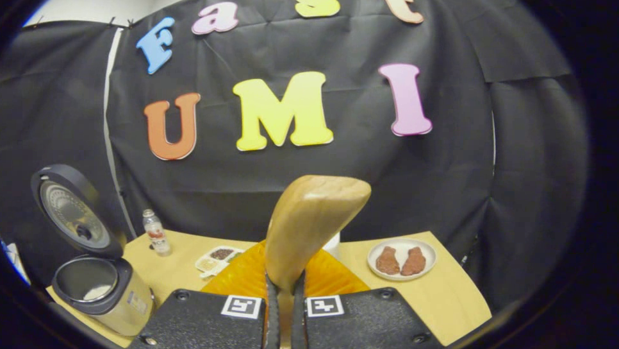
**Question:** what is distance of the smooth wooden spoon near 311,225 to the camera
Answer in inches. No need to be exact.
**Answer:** 3 in.

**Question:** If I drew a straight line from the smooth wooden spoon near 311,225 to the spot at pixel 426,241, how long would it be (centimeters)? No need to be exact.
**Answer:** 71 cm.

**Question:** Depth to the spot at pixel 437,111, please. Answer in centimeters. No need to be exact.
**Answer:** 65 cm.

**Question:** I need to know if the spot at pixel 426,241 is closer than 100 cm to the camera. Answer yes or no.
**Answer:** Yes.

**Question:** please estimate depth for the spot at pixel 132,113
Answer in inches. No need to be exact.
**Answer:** 26 in.

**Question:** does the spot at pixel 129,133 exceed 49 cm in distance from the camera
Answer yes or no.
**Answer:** Yes.

